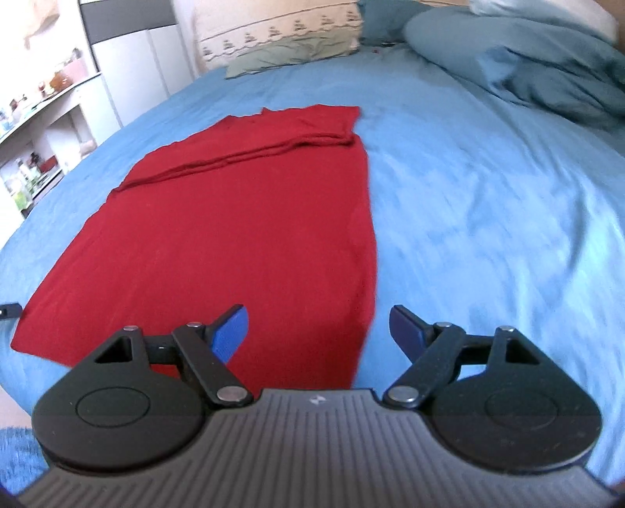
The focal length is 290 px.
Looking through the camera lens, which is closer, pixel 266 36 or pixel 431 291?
pixel 431 291

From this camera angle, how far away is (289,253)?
0.230 metres

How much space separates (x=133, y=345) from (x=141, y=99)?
1.751 metres

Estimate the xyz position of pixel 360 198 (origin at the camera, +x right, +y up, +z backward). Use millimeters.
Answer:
(39, 58, -266)

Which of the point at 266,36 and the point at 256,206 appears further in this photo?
the point at 266,36

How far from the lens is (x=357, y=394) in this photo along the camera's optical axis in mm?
60

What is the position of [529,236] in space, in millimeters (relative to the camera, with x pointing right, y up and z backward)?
(183, 21, -205)

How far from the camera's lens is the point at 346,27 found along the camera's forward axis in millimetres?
1202

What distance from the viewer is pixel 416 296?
18.7 cm

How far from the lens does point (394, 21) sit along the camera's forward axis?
1118 millimetres

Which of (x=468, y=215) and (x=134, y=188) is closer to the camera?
(x=468, y=215)

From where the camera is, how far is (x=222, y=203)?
287 mm

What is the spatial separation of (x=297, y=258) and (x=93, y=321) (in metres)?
0.199

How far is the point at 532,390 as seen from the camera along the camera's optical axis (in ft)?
0.171

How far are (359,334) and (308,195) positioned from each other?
0.154 meters

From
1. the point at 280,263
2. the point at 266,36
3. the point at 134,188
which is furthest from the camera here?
the point at 266,36

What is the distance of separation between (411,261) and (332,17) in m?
1.628

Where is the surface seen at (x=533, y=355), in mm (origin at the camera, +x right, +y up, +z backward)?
(66, -29, -68)

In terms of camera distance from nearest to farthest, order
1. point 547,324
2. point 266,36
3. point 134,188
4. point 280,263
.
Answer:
1. point 547,324
2. point 280,263
3. point 134,188
4. point 266,36

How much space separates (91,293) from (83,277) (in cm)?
4.0

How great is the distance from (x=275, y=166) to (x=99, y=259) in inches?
9.32

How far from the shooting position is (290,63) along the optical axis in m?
1.124

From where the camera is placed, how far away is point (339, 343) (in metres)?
0.173
